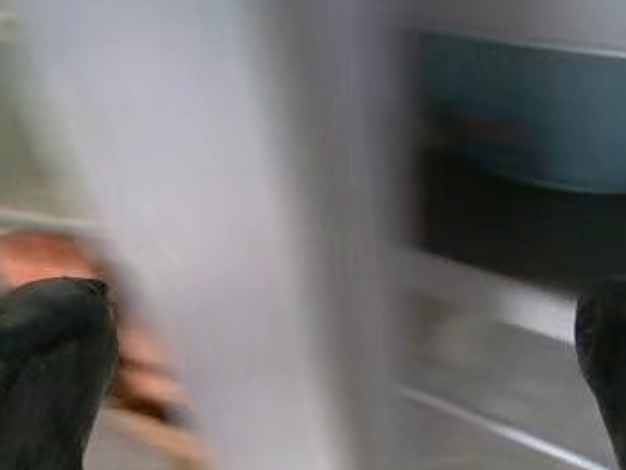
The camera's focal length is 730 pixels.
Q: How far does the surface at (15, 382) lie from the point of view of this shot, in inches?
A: Approx. 2.8 in.
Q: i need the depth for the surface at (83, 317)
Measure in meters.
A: Approx. 0.088 m.
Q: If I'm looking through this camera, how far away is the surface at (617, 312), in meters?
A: Approx. 0.092 m.
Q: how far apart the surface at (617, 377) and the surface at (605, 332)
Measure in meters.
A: Approx. 0.006 m.
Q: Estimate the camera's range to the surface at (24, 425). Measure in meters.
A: Approx. 0.071 m.
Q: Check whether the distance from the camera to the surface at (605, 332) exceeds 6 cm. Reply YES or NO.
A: YES.
